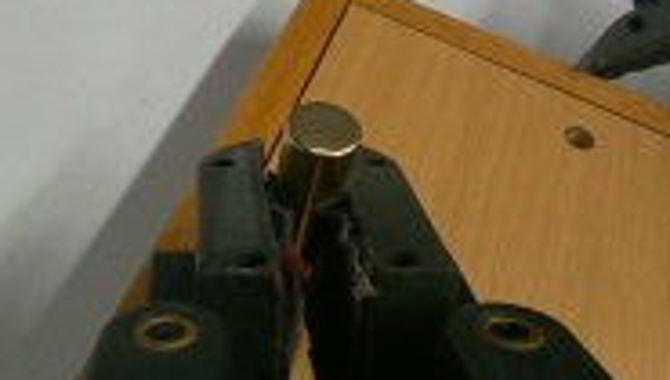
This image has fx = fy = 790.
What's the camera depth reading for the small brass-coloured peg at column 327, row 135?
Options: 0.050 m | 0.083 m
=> 0.083 m
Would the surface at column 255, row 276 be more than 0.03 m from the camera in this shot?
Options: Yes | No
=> Yes
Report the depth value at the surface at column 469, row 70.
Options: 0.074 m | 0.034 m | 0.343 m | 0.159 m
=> 0.159 m
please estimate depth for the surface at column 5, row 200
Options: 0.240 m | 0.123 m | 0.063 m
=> 0.123 m
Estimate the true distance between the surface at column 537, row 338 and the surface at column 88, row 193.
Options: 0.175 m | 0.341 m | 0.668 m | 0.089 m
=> 0.089 m
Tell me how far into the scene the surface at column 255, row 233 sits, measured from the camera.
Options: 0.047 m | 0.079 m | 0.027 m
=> 0.079 m
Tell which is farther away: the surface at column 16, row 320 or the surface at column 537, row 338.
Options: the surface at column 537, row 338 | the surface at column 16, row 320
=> the surface at column 16, row 320
